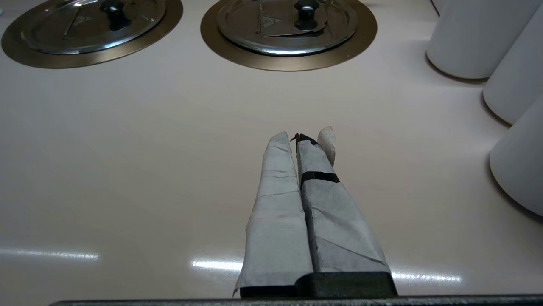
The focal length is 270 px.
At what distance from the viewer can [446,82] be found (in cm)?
37.1

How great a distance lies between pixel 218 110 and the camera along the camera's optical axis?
1.125ft

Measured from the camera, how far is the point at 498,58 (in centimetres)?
34.1

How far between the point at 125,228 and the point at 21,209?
112 mm

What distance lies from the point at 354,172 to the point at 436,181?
0.271ft

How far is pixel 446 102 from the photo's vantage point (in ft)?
1.138

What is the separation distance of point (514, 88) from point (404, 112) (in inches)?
4.49

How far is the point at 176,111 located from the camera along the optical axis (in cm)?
34.4

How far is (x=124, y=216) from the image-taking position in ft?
0.856

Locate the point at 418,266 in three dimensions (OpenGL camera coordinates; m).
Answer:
(0.123, -0.095, -0.231)

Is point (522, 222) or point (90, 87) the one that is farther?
point (90, 87)

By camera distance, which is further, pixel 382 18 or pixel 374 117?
pixel 382 18

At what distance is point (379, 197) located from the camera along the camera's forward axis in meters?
0.269

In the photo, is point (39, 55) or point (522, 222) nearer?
point (522, 222)

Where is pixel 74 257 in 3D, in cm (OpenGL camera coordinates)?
(-17.6, -9.1, -23.9)

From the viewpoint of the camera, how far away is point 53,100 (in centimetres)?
35.8

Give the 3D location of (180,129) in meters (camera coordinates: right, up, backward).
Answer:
(-0.110, 0.029, -0.325)

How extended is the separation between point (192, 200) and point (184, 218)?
20 mm

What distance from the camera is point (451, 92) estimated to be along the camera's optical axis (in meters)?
0.358

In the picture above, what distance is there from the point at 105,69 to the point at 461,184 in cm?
48.3

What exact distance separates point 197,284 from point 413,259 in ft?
0.606
